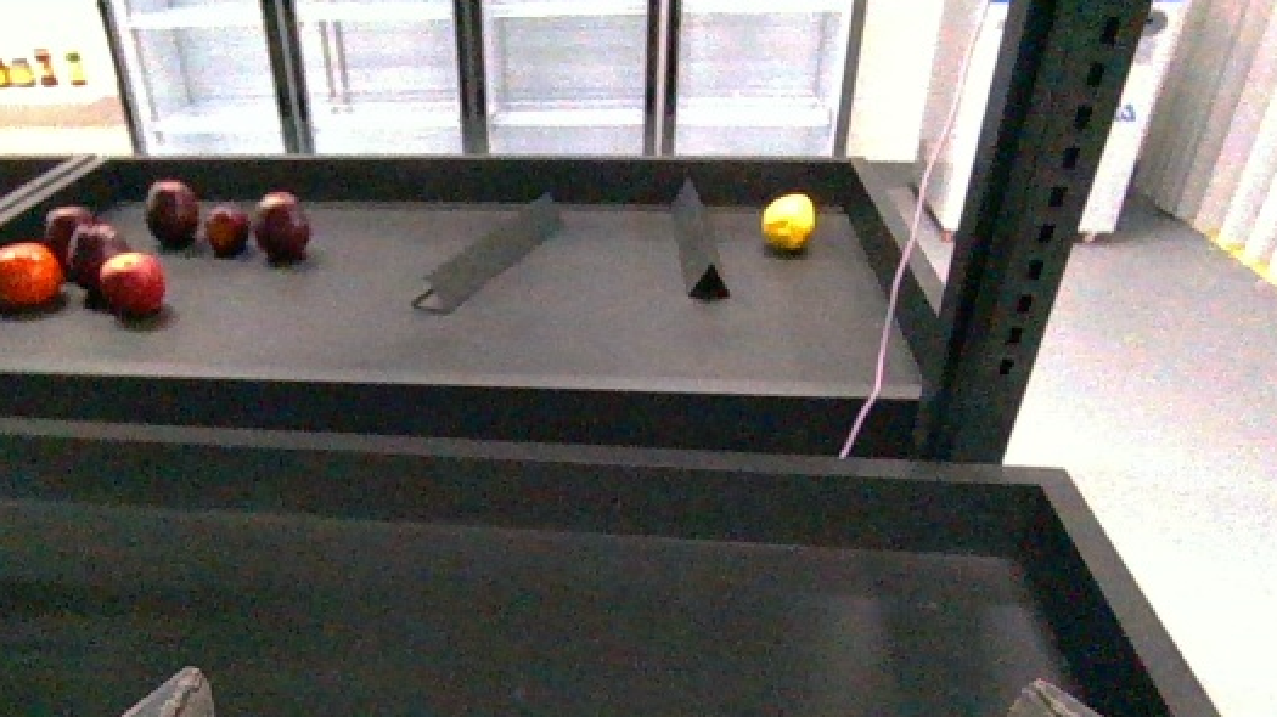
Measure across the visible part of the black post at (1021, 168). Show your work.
Real size ≈ 7.4 cm
Endpoints: (979, 154), (1087, 190)
Size in the image = √((1087 - 979)² + (190 - 154)²) = 114 px
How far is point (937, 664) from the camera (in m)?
0.661
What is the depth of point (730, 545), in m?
0.776
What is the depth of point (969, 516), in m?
0.745
